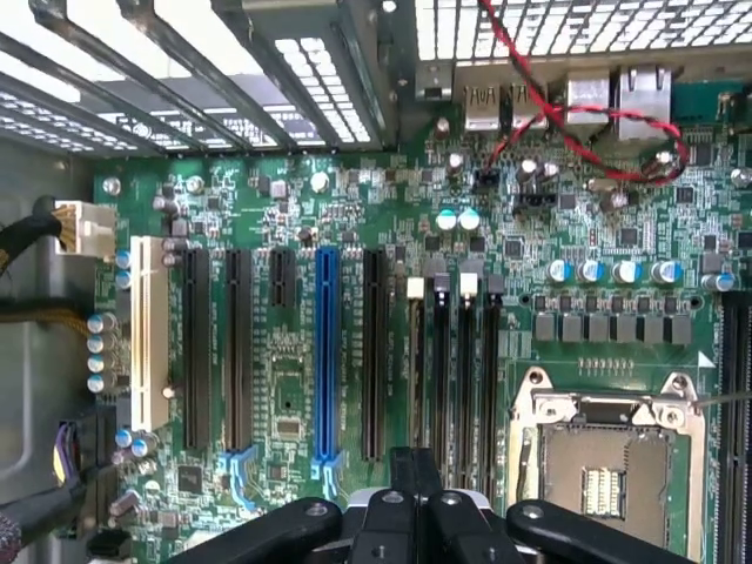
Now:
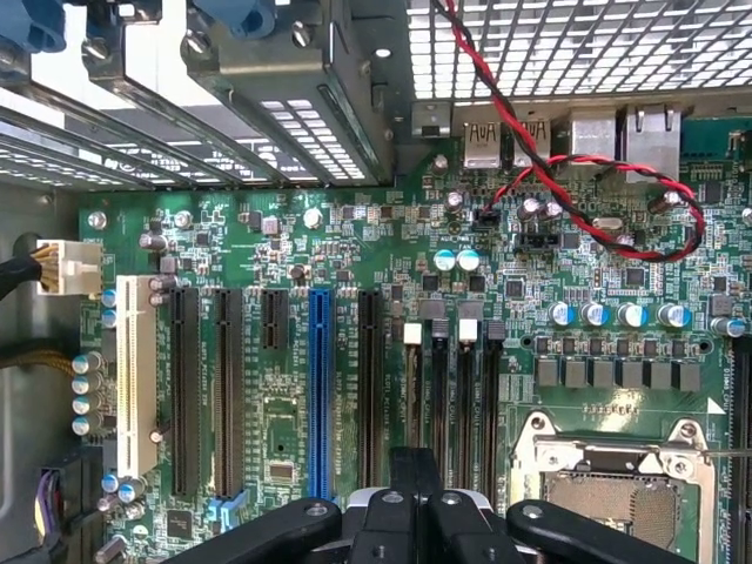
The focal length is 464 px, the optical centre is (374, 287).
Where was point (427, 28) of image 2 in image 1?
out of view
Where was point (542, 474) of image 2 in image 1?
[539, 425]
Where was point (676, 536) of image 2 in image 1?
[667, 484]
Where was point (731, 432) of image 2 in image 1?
[720, 385]
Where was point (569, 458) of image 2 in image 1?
[566, 410]
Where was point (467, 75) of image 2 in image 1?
[468, 33]
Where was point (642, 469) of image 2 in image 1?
[635, 420]
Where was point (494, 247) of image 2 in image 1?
[493, 208]
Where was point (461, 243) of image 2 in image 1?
[462, 205]
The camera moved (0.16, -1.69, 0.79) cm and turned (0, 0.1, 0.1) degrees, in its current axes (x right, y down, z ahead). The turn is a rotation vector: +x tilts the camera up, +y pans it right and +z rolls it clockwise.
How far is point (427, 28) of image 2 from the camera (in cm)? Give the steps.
Same point in image 1: out of view, so can't triangulate
Depth ≈ 10.8 cm
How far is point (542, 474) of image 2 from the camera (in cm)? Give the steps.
Same point in image 1: (539, 425)
Lens distortion: small
Without the rotation = (539, 425) rotated by (0, -0.1, -0.1) degrees = (538, 425)
Shift in y = 425 - 474 = -49 px
Pixels from centre = 425 - 287 = 138 px
Depth = (focal length * move down - pixels from centre * move ahead) / shift = (464 * (-1.69) - 138 * 0.79) / (-49) = (-784.16 - 109.02) / (-49) = -893.18 / (-49) = 18.2 cm
